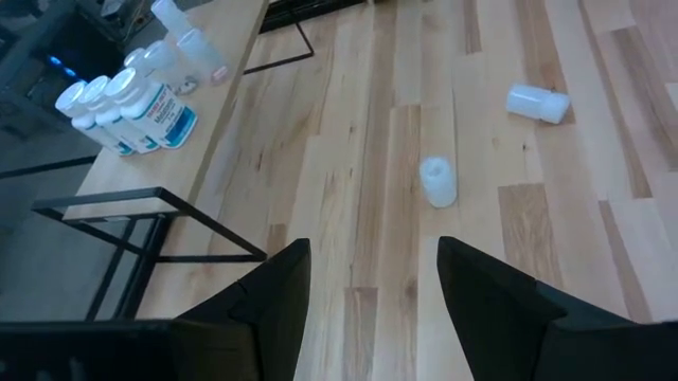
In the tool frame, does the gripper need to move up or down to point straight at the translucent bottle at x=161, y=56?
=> up
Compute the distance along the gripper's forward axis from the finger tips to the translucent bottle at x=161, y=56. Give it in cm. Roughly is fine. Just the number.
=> 34
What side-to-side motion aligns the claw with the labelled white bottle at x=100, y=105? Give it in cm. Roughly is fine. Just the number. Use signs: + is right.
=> -26
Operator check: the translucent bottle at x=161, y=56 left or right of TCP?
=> left
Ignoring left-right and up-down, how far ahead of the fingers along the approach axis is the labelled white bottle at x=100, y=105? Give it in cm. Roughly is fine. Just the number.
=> 27
